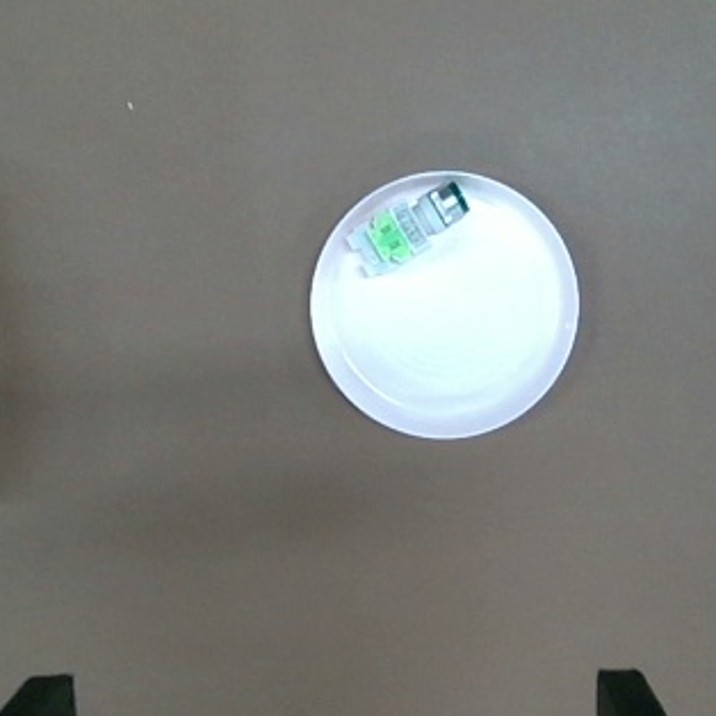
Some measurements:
Q: Let me know the depth of the green-and-silver component at pixel (397, 233). Roughly is fine. Answer in a sentence.
A: The green-and-silver component at pixel (397, 233) sits about 0.59 meters away.
Q: width check, the plate at pixel (448, 343) vs 0.3 meters: is it wider
A: Nope
Q: Quick check: how far is the plate at pixel (448, 343) from the green-and-silver component at pixel (397, 233)? Roughly is fine. Tell me briefly.
A: approx 0.09 meters
